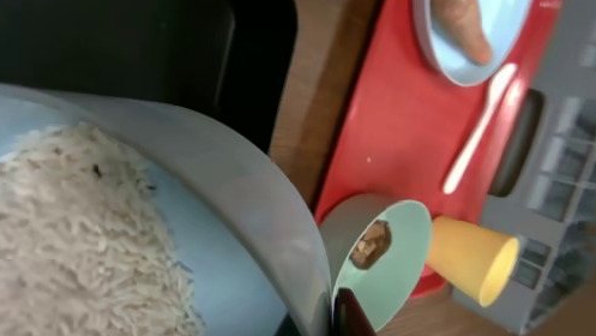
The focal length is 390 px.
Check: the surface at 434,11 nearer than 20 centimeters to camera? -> Nope.
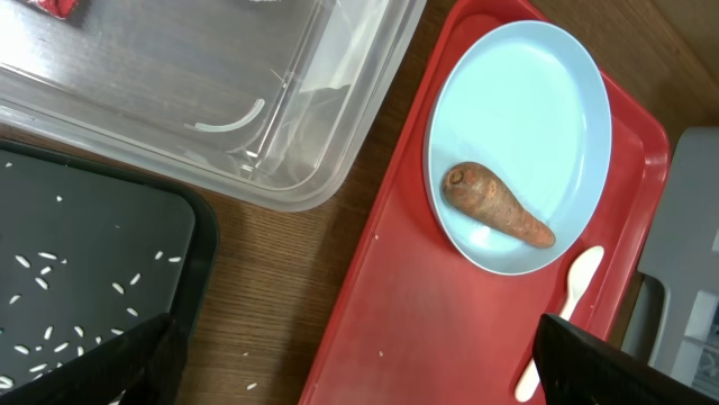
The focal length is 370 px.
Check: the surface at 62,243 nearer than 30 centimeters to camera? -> Yep.
